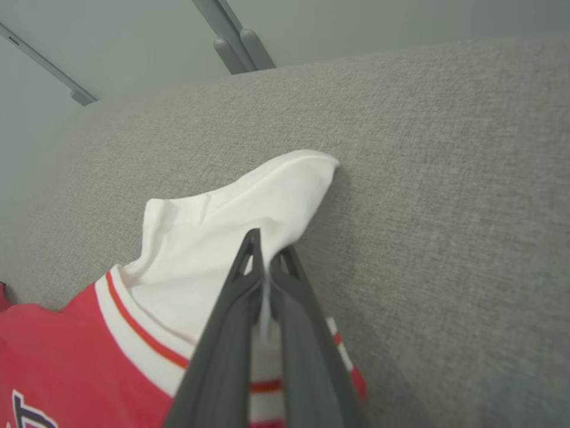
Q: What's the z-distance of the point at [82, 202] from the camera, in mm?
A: 240 millimetres.
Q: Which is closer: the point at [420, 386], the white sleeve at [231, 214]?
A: The point at [420, 386] is in front.
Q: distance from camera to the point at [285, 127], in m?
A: It's roughly 0.165 metres from the lens.
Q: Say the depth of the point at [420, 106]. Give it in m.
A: I'd say 0.134 metres.
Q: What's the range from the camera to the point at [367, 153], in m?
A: 0.133 metres from the camera.
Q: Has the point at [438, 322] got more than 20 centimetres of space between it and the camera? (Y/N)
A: N.
